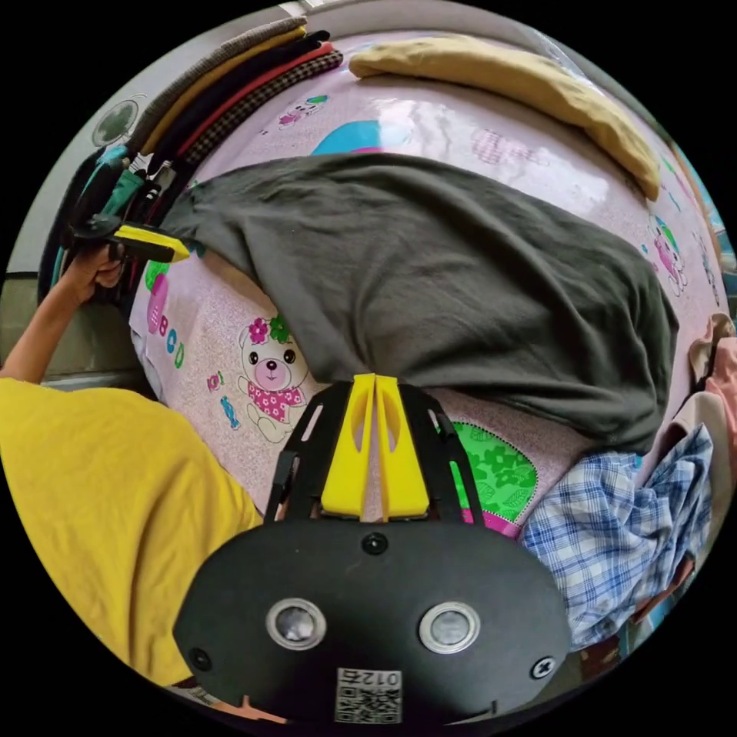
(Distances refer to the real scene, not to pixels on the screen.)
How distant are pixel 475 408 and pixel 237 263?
0.37 metres

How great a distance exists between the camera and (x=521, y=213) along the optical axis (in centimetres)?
16.6

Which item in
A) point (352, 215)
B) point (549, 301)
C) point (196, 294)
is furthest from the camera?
point (196, 294)

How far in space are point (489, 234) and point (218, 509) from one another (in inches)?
18.97

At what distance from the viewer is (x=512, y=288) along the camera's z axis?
17.8cm

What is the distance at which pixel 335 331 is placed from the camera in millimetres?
235

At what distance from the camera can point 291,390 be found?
0.26 meters

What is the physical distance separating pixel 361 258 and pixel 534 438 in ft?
0.89

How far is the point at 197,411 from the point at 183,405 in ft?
0.18

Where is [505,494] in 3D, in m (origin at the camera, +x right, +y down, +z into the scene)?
(0.154, 0.139, 0.189)

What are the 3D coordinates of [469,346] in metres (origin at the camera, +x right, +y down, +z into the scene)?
(0.095, -0.021, 0.191)

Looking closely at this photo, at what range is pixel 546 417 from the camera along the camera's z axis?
15.9 cm

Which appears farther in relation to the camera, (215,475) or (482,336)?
(215,475)

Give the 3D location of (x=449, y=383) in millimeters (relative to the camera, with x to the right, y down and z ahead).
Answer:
(73, 13, 187)

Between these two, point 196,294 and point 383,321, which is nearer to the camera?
point 383,321

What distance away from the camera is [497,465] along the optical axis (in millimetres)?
193

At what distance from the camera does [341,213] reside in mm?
228

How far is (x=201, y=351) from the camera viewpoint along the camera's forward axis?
1.017 ft

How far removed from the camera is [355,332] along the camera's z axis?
0.23 meters

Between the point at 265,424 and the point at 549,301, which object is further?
the point at 265,424

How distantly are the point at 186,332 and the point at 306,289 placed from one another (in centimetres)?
28.9

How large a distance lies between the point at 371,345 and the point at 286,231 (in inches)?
7.68

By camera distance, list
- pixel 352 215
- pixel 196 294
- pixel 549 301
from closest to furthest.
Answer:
pixel 549 301
pixel 352 215
pixel 196 294
